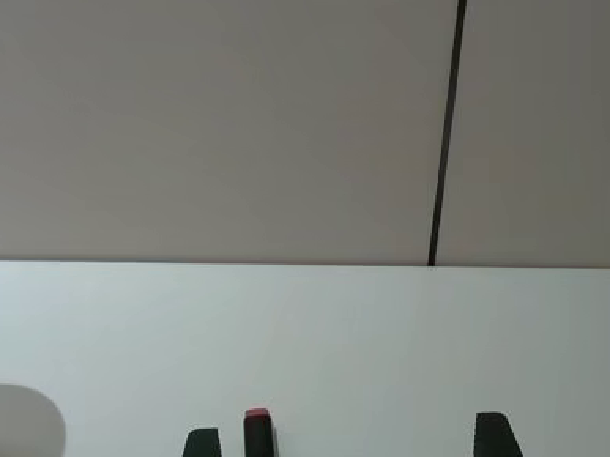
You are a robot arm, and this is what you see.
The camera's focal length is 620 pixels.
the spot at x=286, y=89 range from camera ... 0.328 metres.
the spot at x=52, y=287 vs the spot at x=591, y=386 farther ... The spot at x=52, y=287.
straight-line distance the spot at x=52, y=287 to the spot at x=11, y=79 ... 0.127 metres.
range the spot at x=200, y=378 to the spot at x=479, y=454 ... 0.206 metres.
